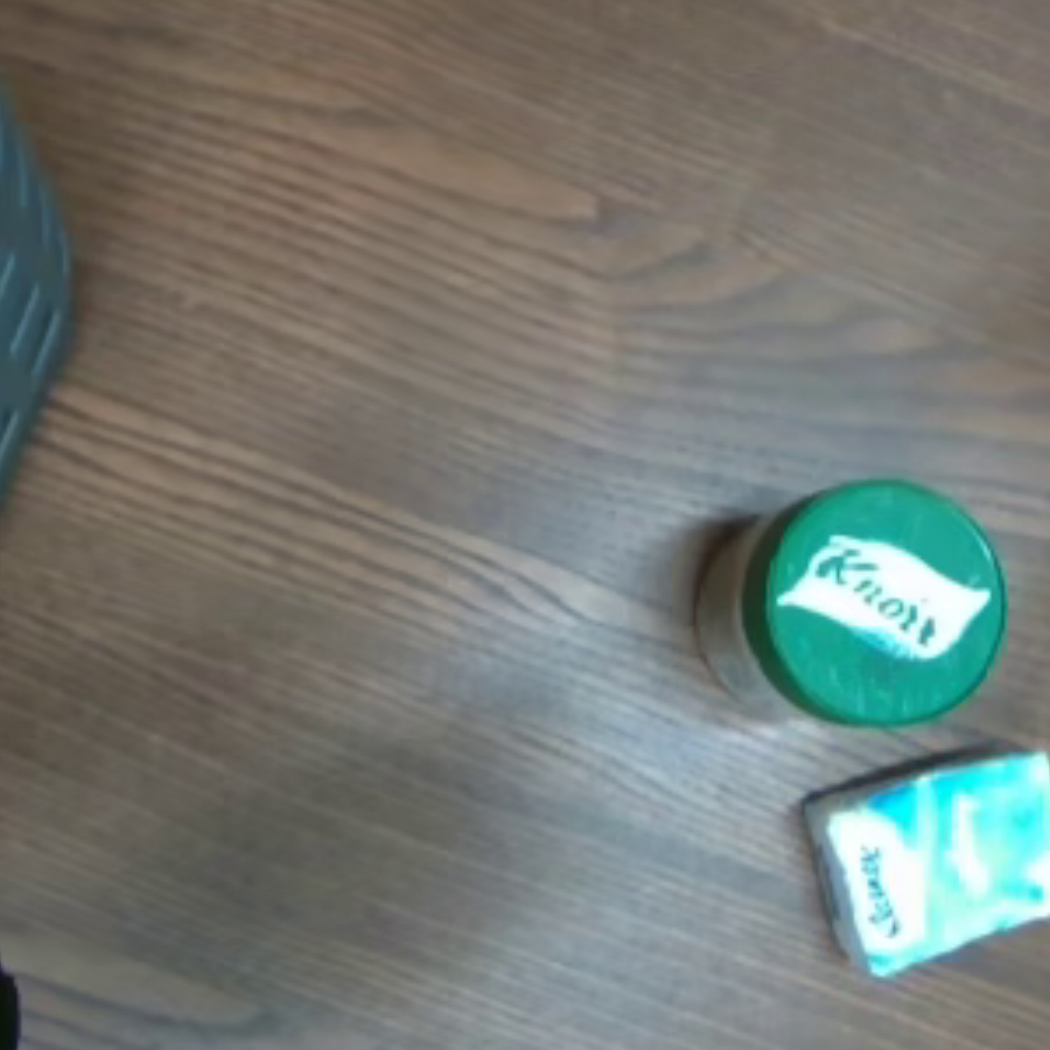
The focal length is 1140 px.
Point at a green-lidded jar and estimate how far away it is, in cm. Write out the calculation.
Location: (852, 617)
Opposite edges: (852, 484), (852, 722)
Span in pixels = 722 - 484 = 238 px
True span ≈ 6.2 cm
Depth = focal length · true span / span in pixels = 1140 · 6.2 / 238 = 29.7 cm
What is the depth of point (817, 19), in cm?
39.7
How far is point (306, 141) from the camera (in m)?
0.376
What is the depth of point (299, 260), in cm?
37.3
